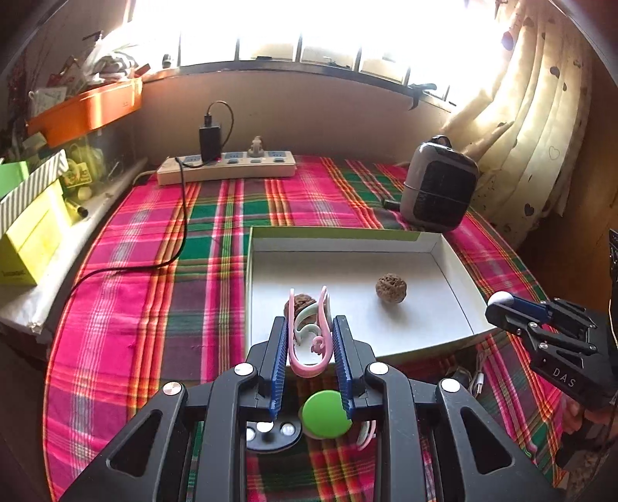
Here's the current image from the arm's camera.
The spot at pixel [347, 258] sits 27 cm from the camera.
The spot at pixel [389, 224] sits 34 cm from the camera.
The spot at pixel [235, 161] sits 37 cm from the camera.
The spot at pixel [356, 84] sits 43 cm from the camera.
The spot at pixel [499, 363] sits 19 cm from the camera.
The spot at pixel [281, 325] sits 11 cm from the camera.
